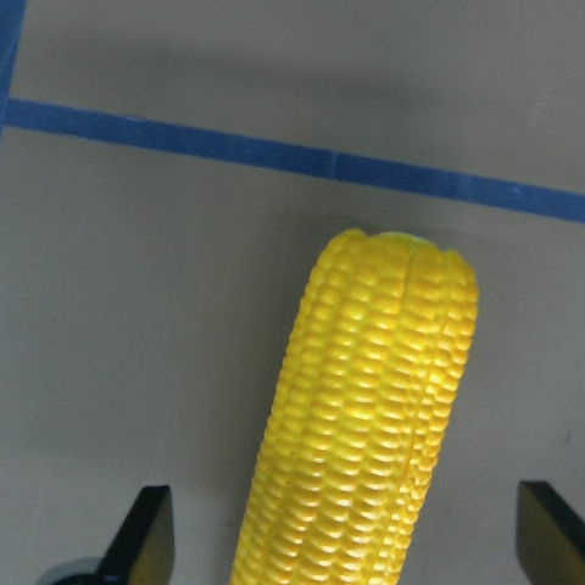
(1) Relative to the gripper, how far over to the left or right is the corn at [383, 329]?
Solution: 1.0 centimetres to the right or so.
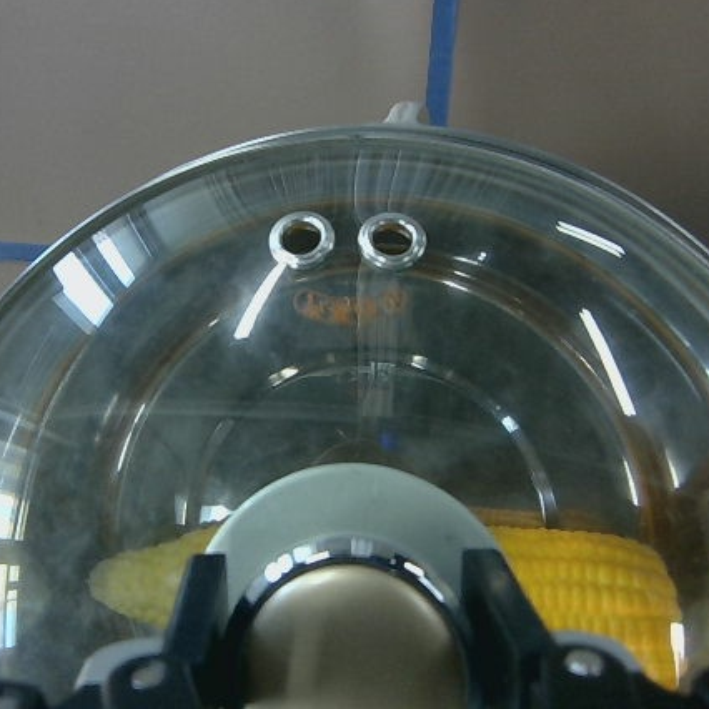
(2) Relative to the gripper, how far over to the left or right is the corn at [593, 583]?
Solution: 7.0 centimetres to the right or so.
